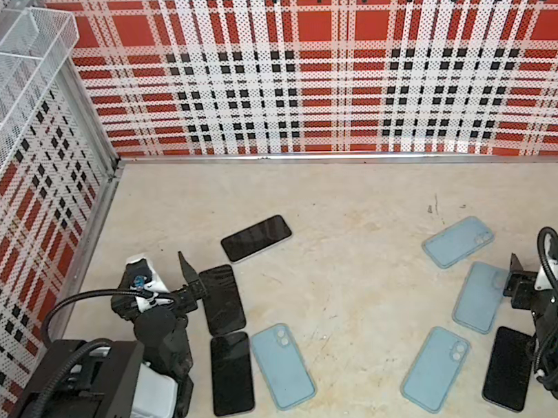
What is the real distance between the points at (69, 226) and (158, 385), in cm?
60.6
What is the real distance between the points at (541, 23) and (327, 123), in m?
0.509
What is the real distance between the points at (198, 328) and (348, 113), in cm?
59.8
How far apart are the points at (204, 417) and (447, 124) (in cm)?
83.8
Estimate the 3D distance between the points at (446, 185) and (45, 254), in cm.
88.0
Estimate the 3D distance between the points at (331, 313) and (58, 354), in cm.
54.2
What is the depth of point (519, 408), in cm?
85.3
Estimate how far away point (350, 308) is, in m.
0.981
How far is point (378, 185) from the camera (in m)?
1.203
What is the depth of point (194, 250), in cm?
107.5
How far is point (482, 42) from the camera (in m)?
1.047
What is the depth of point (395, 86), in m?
1.138
